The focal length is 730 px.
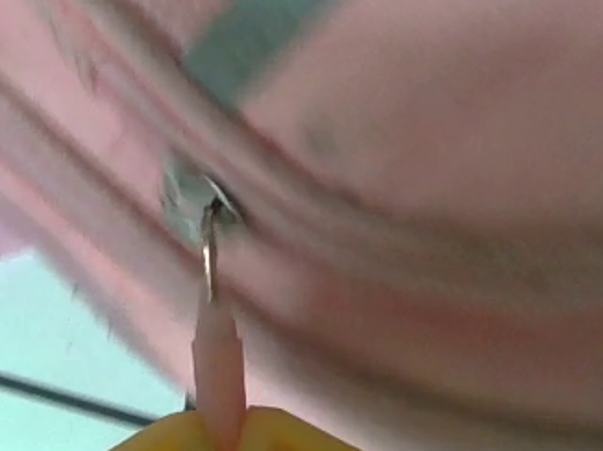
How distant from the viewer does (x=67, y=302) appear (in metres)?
0.194

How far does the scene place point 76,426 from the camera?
19.3 cm

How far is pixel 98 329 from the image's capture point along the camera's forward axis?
0.632 ft

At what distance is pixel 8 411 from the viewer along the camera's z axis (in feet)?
0.644

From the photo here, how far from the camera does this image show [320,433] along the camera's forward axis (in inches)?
3.32

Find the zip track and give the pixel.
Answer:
[17, 132]

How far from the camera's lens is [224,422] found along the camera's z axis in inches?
3.39
